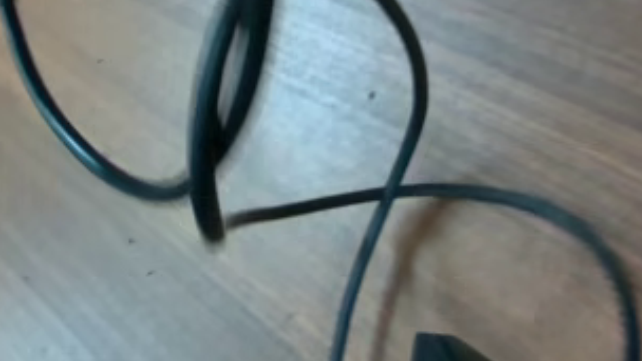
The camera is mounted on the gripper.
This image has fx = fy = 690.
Report the depth value at the spot at (x=501, y=277). Give it in metres.
=> 0.297 m
How far back from the lens is the spot at (x=376, y=39)? Give it in metres.
=> 0.337 m
Range to the spot at (x=309, y=98)? Give it in metres.
=> 0.346 m
The spot at (x=294, y=184) — depth? Give it in metres.
=> 0.341 m
I'd like the distance from the camera to the spot at (x=260, y=125). Give it in metres.
=> 0.354 m
